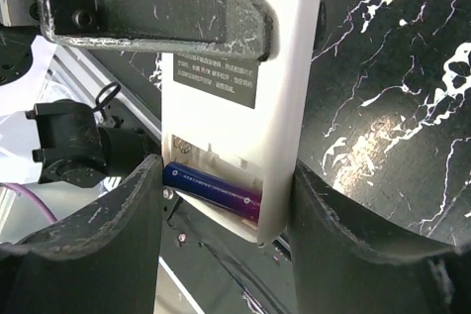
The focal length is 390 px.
> How far left or right of the fingertips is the purple battery? No need to be exact. Reply in plain English.
Relative to the jaws, the side-to-side position of the purple battery is 4 mm right.
